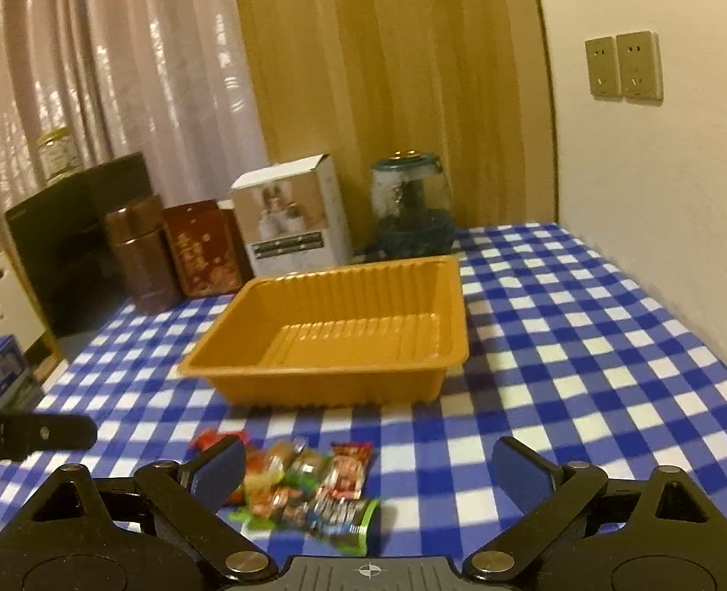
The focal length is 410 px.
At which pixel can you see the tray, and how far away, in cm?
(337, 334), 51.4 cm

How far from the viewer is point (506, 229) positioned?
2.428 feet

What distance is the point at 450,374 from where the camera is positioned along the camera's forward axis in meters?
0.404

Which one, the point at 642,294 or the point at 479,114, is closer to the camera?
the point at 642,294

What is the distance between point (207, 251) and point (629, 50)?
27.07 inches

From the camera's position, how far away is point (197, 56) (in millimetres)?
1337

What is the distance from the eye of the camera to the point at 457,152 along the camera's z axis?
2.274ft

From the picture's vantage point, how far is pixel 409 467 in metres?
0.307

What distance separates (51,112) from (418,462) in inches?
78.36

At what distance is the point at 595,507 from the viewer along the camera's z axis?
0.071 meters

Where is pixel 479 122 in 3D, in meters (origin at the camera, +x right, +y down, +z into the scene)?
(0.198, -0.304, 0.668)

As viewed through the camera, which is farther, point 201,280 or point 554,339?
point 201,280

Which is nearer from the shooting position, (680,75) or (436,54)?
(680,75)

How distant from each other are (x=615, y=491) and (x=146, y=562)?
9.2 cm

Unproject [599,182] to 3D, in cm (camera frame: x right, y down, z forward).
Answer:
(36.1, -18.3, 55.9)

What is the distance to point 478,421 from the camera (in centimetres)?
33.8

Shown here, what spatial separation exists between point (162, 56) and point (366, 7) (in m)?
1.150

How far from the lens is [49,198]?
0.767 metres
